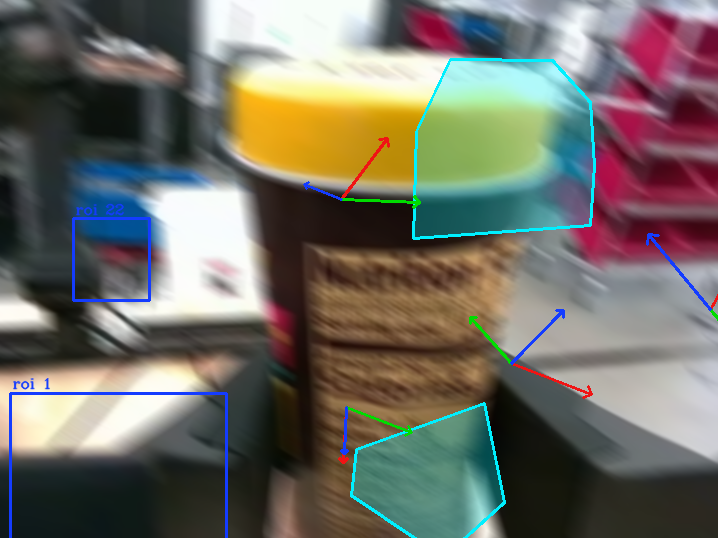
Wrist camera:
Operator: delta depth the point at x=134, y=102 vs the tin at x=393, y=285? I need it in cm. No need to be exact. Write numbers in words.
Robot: three hundred thirteen centimetres
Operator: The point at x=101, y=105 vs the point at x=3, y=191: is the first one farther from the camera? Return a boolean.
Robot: true
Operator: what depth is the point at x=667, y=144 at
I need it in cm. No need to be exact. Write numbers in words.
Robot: two hundred sixty-seven centimetres
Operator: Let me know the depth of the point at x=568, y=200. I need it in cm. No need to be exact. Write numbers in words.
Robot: three hundred sixteen centimetres
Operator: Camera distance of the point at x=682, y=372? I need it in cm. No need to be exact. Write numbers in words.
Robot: two hundred thirty-five centimetres
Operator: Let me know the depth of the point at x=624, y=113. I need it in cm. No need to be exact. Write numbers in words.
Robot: two hundred seventy-two centimetres
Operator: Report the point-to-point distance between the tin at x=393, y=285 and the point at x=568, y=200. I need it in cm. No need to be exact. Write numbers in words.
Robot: three hundred thirty-nine centimetres
